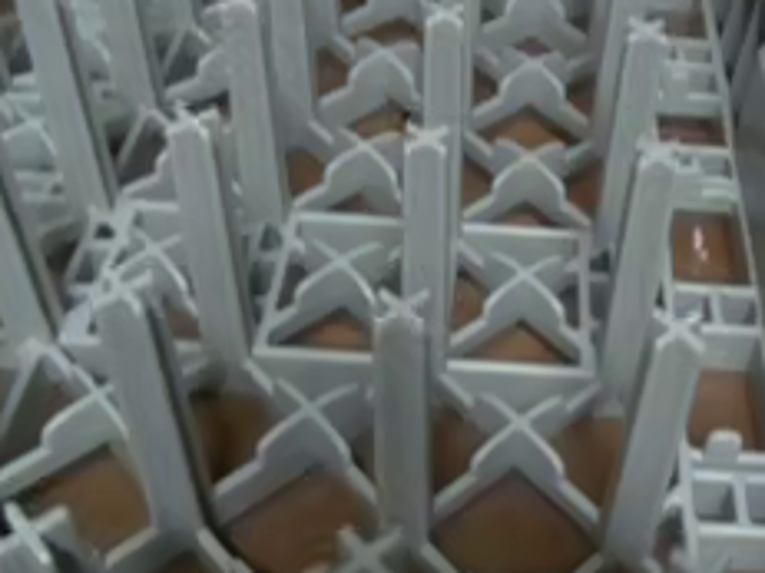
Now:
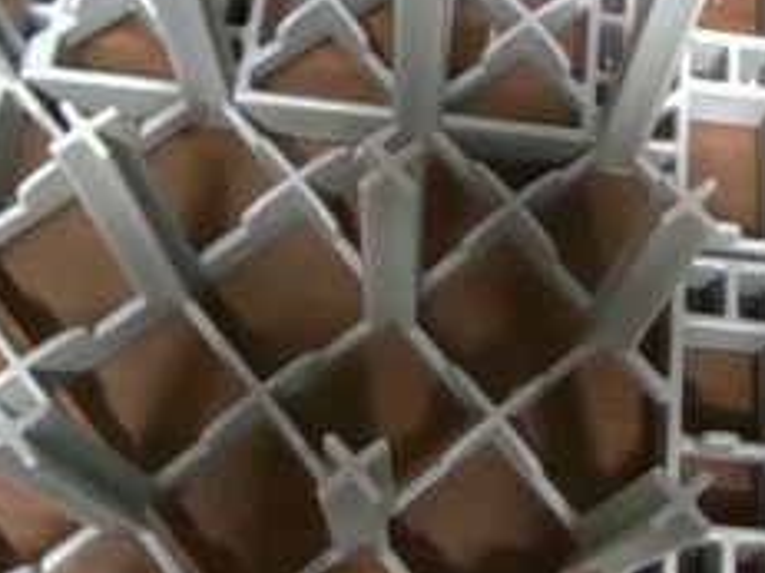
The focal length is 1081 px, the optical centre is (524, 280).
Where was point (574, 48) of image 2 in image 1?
[567, 301]
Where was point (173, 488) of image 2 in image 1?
out of view
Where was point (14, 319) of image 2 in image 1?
hidden
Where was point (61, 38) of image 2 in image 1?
[97, 310]
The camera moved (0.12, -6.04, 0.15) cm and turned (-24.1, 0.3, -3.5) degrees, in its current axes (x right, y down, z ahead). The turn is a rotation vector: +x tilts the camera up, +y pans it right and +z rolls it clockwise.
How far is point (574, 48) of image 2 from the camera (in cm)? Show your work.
In image 1: (567, 301)
Lens distortion: small
Corrected for the turn = (567, 301) rotated by (24.1, -0.3, 3.5) degrees = (578, -175)
Disparity in y = -175 - 48 = -223 px
Pixels from centre = -175 - 280 = -455 px
Depth = (focal length × move down - pixels from centre × move ahead) / disparity = (1081 × (-6.04) - (-455) × 0.15) / (-223) = (-6529.24 - (-68.25)) / (-223) = -6460.99 / (-223) = 29.0 cm
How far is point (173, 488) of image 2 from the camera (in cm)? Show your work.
In image 1: out of view, so can't triangulate
Depth ≈ 25.3 cm
